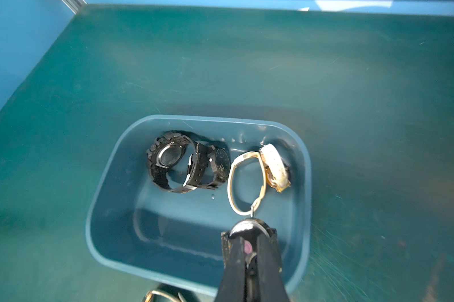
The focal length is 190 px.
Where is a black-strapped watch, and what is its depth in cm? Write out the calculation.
Position in the image: (166, 151)
Endpoints: (146, 150), (203, 175)
Apparent size = sqrt((203 - 146)**2 + (175 - 150)**2) = 62 px
Real size ~ 8.1 cm
Distance = focal length * real size / apparent size = 190 * 8.1 / 62 = 24.8 cm
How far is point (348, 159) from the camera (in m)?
0.261
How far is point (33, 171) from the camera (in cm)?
34.1
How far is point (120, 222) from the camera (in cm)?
24.6
